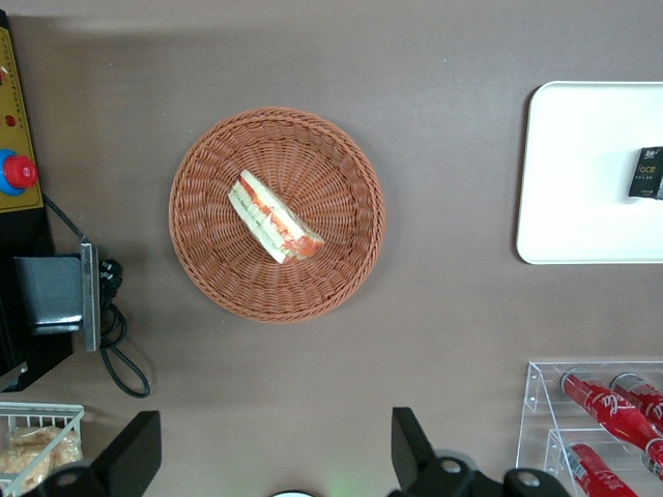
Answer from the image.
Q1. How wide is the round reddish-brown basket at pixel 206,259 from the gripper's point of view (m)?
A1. The round reddish-brown basket at pixel 206,259: about 0.295 m.

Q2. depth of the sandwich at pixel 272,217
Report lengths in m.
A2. Maybe 0.517 m.

